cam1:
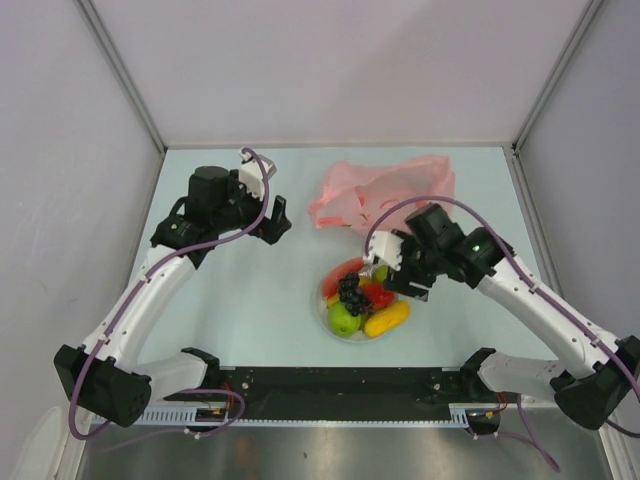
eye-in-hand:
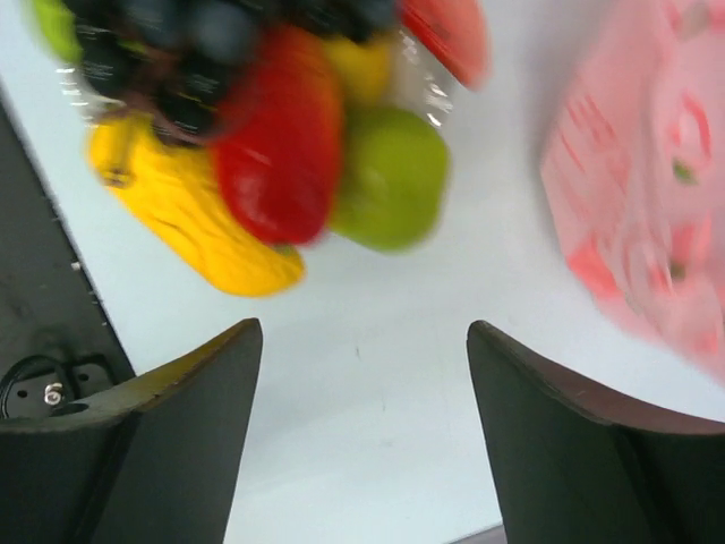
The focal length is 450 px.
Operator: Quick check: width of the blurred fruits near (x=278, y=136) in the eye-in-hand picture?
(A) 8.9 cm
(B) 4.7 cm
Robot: B
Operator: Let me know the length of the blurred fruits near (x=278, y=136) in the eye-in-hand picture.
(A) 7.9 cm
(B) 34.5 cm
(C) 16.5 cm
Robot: A
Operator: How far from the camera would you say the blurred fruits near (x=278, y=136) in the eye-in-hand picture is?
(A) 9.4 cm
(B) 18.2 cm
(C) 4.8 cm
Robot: B
